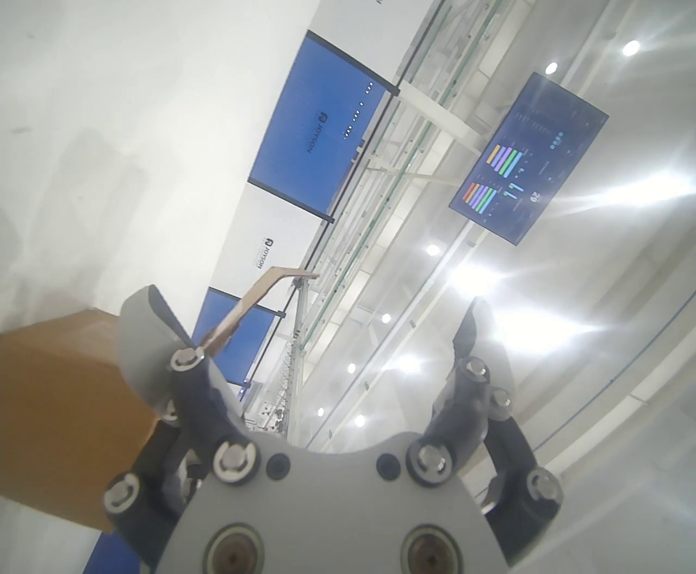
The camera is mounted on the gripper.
How far away does pixel (575, 53) sit from the point where this was shot?
The depth is 2.79m.
What's the depth of pixel (107, 254) in this frame?
Estimated at 0.17m.
Is pixel (542, 392) located more distant from the camera compared to pixel (329, 393)? (Y/N)
N
